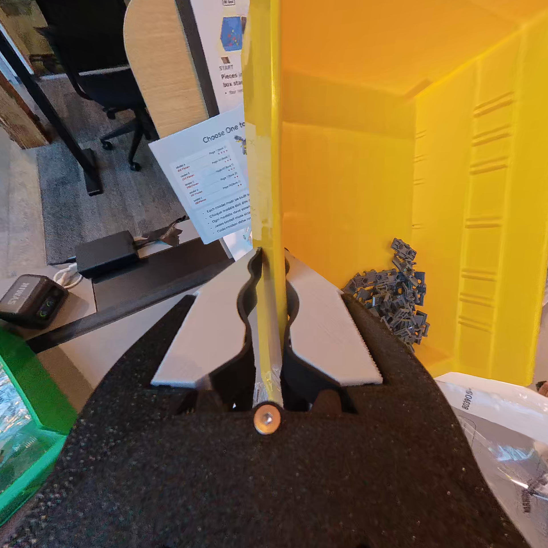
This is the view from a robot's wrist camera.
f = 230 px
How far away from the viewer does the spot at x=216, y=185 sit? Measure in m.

Maybe 0.283 metres.

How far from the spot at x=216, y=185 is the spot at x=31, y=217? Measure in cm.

approx 182.9 centimetres

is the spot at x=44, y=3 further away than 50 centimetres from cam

yes

